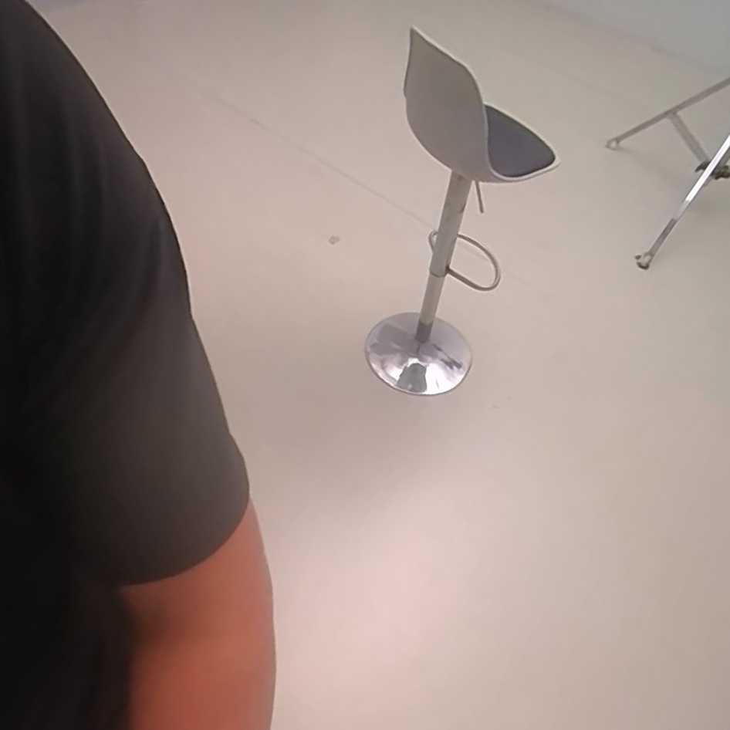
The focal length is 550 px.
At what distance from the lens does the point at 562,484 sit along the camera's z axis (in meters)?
1.888

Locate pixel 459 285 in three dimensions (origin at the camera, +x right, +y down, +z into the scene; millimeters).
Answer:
(375, -314, 2172)

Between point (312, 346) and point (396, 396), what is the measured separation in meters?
0.390

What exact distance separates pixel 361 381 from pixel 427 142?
873mm

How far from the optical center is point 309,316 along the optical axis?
7.080 ft

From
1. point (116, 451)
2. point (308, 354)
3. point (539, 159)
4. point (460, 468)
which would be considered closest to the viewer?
point (116, 451)

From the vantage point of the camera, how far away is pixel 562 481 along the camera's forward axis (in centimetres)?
188.3

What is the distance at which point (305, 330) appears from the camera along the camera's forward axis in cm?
210.2

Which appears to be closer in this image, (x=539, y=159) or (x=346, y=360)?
(x=539, y=159)

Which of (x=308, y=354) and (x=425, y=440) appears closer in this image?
(x=425, y=440)

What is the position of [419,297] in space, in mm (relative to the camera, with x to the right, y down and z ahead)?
(180, -224, 1815)

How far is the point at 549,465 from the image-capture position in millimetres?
1884

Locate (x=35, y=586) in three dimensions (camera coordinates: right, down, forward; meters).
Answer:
(-0.249, 0.167, 0.413)

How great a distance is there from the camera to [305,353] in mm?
2034

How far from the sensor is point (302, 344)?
2.068 metres

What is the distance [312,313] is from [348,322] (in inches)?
8.31

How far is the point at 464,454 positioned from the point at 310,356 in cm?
65.9

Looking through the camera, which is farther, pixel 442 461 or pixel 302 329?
pixel 302 329

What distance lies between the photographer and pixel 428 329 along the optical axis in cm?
202.4

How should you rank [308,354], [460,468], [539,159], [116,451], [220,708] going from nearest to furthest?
[220,708]
[116,451]
[539,159]
[460,468]
[308,354]

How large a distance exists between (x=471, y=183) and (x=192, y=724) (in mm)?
1210

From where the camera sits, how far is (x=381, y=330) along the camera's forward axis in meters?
1.902

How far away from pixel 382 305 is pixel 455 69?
3.071 feet
